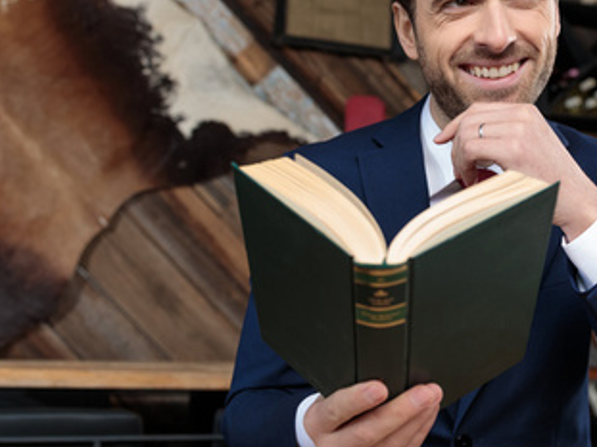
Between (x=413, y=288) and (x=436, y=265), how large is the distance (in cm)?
3

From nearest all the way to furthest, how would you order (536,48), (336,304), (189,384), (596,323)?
(336,304), (596,323), (536,48), (189,384)

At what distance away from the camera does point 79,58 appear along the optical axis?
121 inches

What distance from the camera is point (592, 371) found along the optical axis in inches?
107

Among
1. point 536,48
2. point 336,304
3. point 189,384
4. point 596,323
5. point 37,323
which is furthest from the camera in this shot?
point 37,323

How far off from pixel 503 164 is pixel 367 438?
38 cm

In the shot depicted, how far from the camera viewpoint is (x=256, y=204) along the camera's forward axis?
89 centimetres

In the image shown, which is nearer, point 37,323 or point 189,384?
point 189,384

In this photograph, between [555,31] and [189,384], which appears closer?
[555,31]

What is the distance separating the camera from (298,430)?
1158mm

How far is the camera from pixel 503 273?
0.86 m

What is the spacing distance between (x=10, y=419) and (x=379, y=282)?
141 cm

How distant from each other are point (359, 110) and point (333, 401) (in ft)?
8.08

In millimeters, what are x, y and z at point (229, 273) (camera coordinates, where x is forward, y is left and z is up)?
(3231, 242, -175)

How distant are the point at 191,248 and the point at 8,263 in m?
0.60

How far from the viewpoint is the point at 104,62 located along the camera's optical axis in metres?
3.10

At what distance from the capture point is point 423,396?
2.82 feet

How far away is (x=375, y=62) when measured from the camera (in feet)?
11.4

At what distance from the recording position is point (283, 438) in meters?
1.19

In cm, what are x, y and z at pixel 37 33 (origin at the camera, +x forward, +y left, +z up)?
(304, 86, 63)

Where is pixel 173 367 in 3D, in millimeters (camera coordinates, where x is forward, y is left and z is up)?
(2619, 353, -408)

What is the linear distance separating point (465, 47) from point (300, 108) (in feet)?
6.21

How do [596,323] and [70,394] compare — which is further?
[70,394]
